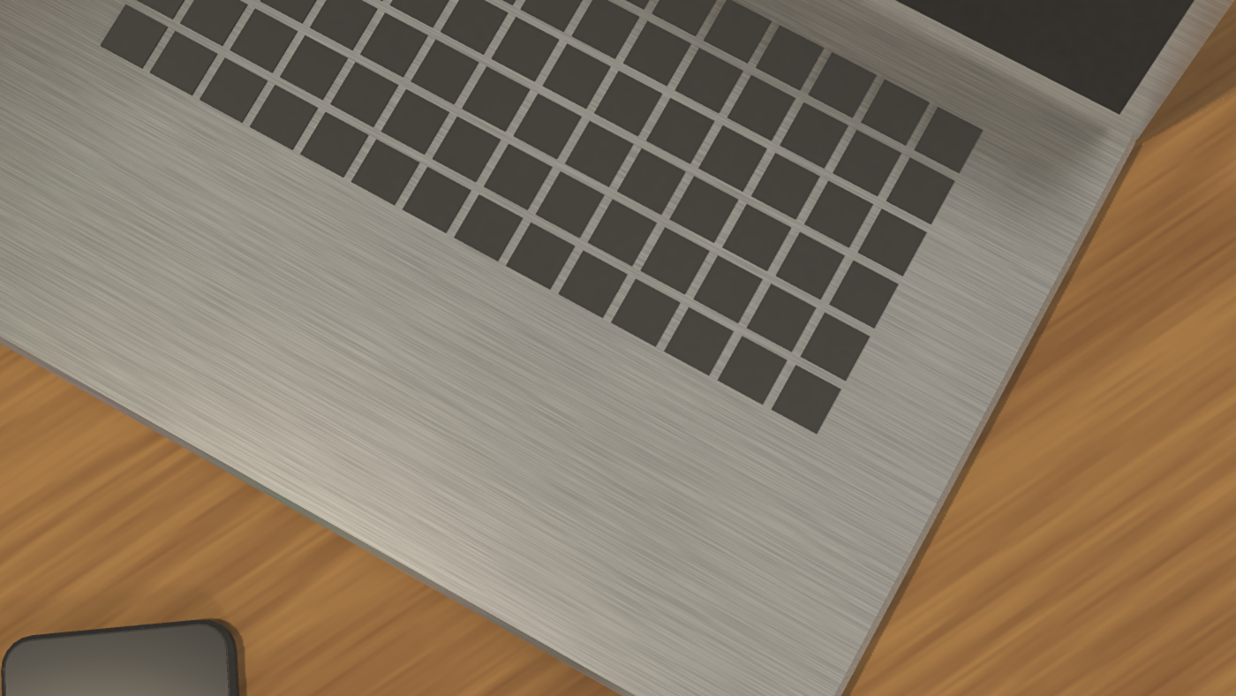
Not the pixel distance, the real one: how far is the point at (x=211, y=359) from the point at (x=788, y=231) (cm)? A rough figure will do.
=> Approximately 19 centimeters
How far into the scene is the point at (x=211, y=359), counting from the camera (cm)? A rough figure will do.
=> Approximately 65 centimeters
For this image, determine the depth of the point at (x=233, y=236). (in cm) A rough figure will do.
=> Approximately 66 centimeters
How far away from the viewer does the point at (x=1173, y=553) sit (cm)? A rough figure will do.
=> Approximately 64 centimeters
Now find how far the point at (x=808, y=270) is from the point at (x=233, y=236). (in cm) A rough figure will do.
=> Approximately 18 centimeters
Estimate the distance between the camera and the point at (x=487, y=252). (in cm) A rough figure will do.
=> Approximately 65 centimeters
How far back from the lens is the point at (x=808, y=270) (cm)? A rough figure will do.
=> Approximately 65 centimeters
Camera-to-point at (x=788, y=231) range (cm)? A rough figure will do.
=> Approximately 65 centimeters
